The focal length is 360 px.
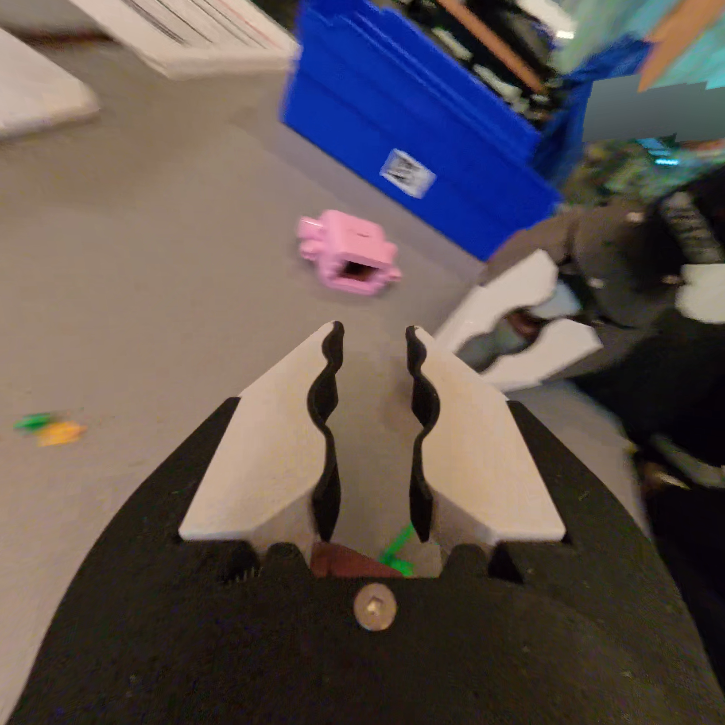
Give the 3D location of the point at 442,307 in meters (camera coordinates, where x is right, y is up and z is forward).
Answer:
(0.074, 0.051, 0.323)

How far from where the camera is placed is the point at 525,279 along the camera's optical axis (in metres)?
0.200

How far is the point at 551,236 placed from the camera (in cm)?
19.9

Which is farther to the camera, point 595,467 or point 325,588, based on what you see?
point 595,467

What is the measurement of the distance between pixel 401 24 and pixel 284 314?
1.425ft

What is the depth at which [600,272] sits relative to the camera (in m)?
0.193

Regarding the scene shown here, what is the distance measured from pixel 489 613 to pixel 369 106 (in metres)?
0.383

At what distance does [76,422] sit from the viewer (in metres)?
0.148

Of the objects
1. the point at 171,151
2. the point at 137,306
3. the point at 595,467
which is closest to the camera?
the point at 137,306

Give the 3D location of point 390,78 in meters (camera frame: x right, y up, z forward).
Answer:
(0.025, 0.242, 0.303)

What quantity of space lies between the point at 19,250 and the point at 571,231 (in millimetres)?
278

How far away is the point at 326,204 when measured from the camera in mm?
319

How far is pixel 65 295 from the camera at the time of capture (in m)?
0.172

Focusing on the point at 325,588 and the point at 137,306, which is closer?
the point at 325,588

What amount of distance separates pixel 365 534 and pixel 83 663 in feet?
0.463

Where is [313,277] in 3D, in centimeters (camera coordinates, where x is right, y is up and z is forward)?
(-3.5, 6.1, 26.0)

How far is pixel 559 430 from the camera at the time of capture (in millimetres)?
311

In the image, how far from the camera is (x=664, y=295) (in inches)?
7.54

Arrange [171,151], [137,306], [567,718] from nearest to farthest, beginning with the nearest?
1. [567,718]
2. [137,306]
3. [171,151]

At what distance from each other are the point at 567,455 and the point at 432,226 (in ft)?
1.211

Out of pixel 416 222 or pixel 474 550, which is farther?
pixel 416 222

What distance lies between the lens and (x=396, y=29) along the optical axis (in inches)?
16.97

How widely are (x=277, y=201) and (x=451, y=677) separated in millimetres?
305
